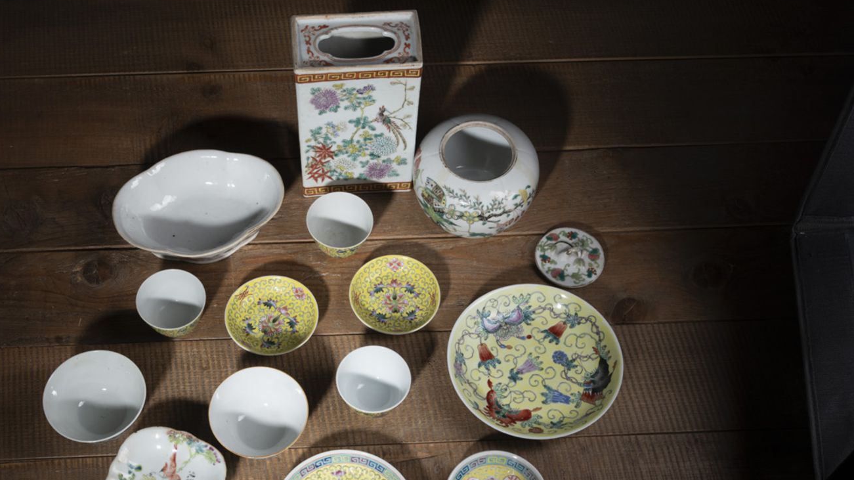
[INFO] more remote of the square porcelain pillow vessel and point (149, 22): Point (149, 22).
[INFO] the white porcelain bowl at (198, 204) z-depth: 1.20 meters.
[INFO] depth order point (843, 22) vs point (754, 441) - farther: Point (843, 22).
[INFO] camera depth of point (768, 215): 1.25 meters.
